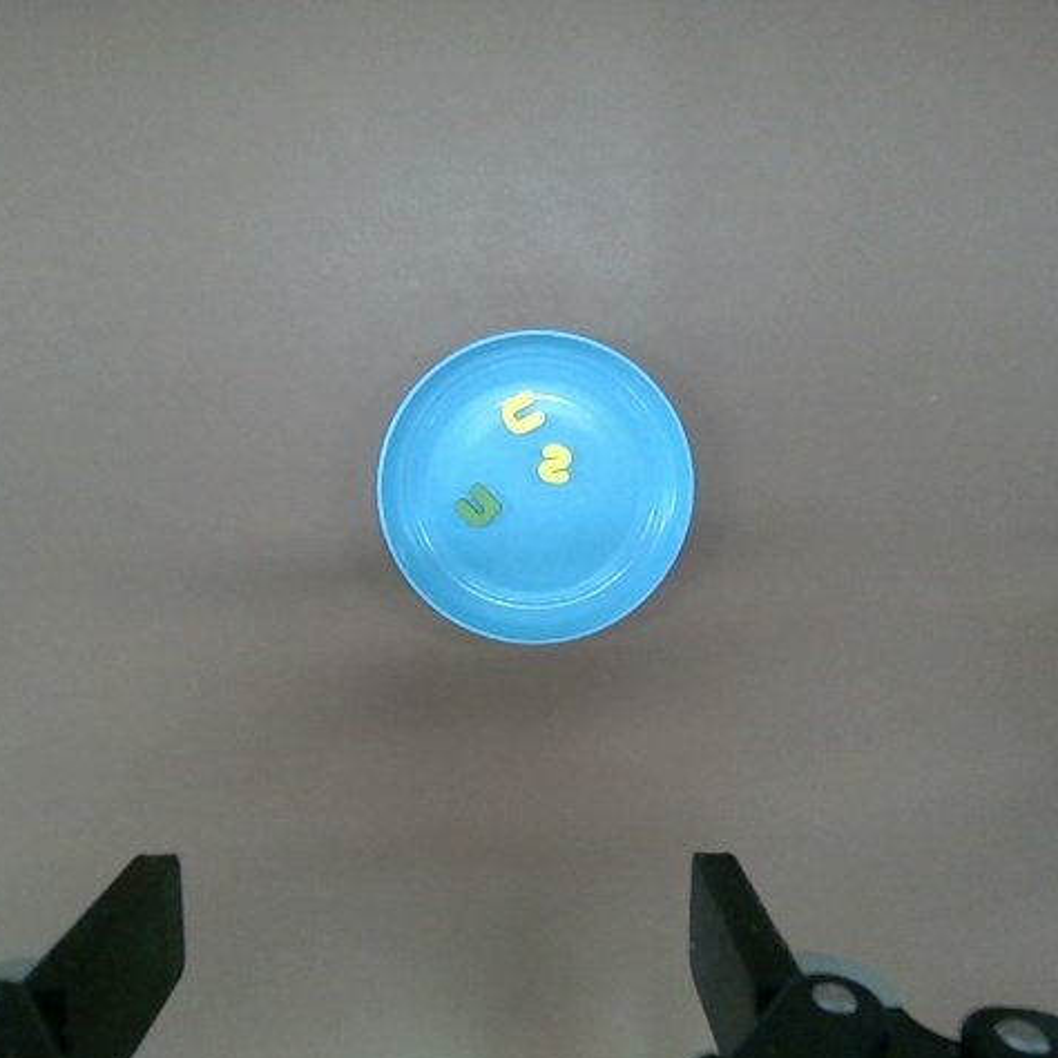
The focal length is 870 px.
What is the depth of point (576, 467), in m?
0.553
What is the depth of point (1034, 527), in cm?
56.7
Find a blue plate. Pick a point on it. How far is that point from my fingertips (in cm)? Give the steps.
Where the fingertips would meet: at (439, 872), depth ≈ 16.4 cm
Blue plate: at (534, 469), depth ≈ 55.3 cm
Ahead = object depth - fingertip depth = 55.3 - 16.4 = 38.9 cm
Right of the fingertips ≈ 3.6 cm
Down from the fingertips ≈ -11.1 cm
Total distance = √(ahead² + right² + down²) = √(38.9² + 3.6² + (-11.1)²) = 40.6 cm
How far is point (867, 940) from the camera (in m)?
0.626
